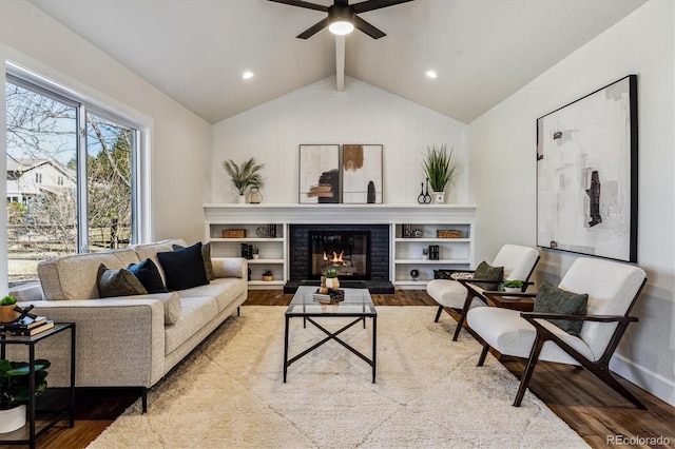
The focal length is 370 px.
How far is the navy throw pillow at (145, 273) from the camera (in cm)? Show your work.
Edge pixels: (137, 262), (164, 292)
True size ≈ 32.1 cm
Size in the image = sqrt((164 - 137)^2 + (292 - 262)^2) = 40 px
Depth = focal length * true size / size in the image = 370 * 32.1 / 40 = 296.9 cm
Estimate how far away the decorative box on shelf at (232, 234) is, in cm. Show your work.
Edge pixels: (221, 233), (246, 233)
True size ≈ 40.3 cm
Size in the image = 246 - 221 = 25 px
Depth = focal length * true size / size in the image = 370 * 40.3 / 25 = 596.4 cm
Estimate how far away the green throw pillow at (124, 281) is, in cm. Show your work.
Edge pixels: (97, 290), (146, 290)
True size ≈ 35.5 cm
Size in the image = 146 - 97 = 49 px
Depth = focal length * true size / size in the image = 370 * 35.5 / 49 = 268.1 cm
